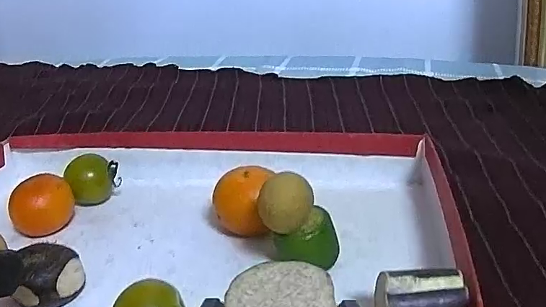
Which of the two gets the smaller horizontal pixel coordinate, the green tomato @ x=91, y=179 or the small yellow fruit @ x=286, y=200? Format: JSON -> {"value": "the green tomato"}
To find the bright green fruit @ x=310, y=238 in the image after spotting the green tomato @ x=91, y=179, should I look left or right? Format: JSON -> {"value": "right"}
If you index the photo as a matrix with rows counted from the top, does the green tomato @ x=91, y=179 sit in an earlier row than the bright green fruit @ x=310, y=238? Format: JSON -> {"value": "yes"}
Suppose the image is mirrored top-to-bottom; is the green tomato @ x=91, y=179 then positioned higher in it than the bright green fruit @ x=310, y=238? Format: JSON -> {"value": "no"}
